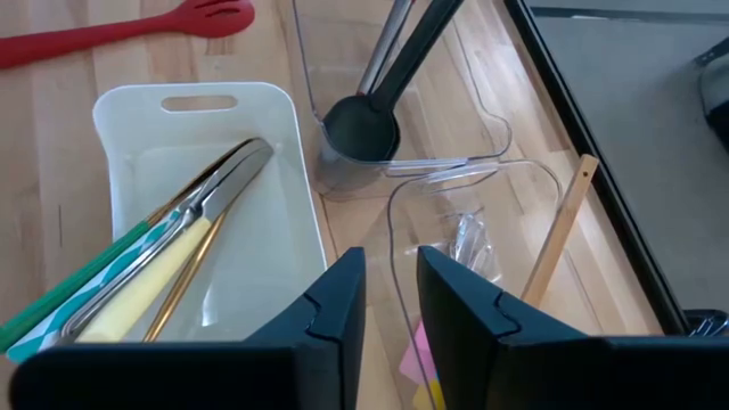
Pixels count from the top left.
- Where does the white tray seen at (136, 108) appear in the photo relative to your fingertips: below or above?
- above
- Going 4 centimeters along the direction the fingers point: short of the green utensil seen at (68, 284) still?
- yep
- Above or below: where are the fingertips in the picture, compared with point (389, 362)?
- above
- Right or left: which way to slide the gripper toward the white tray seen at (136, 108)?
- left
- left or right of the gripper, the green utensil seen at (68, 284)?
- left
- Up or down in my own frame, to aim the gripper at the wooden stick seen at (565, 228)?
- down
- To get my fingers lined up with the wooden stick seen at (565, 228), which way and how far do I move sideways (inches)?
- right 6.4 inches
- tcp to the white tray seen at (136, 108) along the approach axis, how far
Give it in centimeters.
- 18.2 centimeters
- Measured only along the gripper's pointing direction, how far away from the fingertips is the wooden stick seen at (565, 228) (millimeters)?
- 193 millimeters
